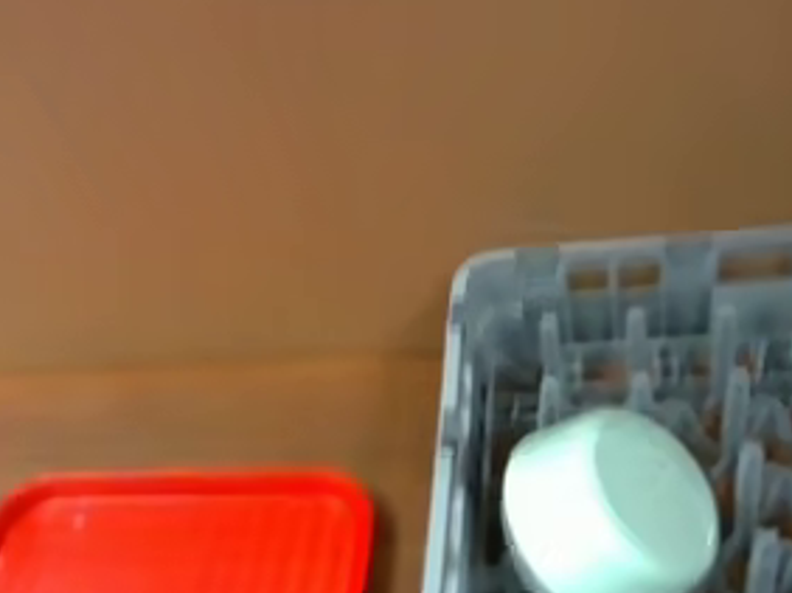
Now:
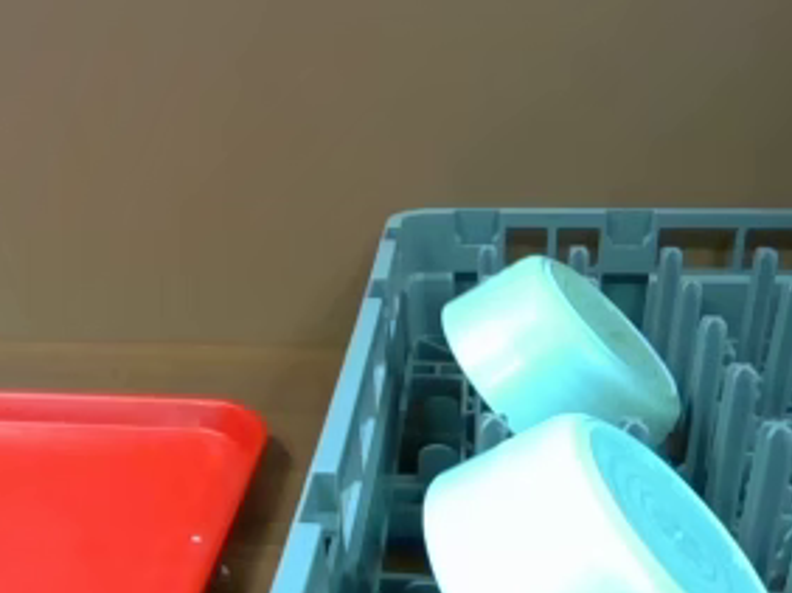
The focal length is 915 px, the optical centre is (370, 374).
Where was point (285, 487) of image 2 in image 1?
[395, 562]
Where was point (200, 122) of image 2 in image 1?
[261, 205]
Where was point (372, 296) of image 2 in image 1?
[443, 448]
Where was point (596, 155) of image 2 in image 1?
[651, 194]
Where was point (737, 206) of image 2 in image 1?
out of view
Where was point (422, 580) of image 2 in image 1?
out of view
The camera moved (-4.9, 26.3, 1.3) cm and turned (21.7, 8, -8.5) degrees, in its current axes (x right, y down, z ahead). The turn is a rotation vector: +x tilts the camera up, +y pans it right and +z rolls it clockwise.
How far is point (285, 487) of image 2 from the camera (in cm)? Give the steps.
Match in image 1: (395, 562)
Lens distortion: small
Corrected for the turn = (395, 562) rotated by (-21.7, -8, 8.5) degrees = (196, 970)
Disparity in y = 970 − 487 = 483 px
Pixels from centre = 970 − 374 = 596 px
Depth = (focal length × move down − pixels from centre × move ahead) / disparity = (915 × 26.3 − 596 × 1.3) / 483 = (24064.5 − 774.8) / 483 = 23289.7 / 483 = 48.2 cm
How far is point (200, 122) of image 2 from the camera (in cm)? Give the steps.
Match in image 1: (261, 205)
Lens distortion: small
Corrected for the turn = (261, 205) rotated by (-21.7, -8, 8.5) degrees = (128, 531)
Disparity in y = 531 − 122 = 409 px
Pixels from centre = 531 − 374 = 157 px
Depth = (focal length × move down − pixels from centre × move ahead) / disparity = (915 × 26.3 − 157 × 1.3) / 409 = (24064.5 − 204.1) / 409 = 23860.4 / 409 = 58.3 cm
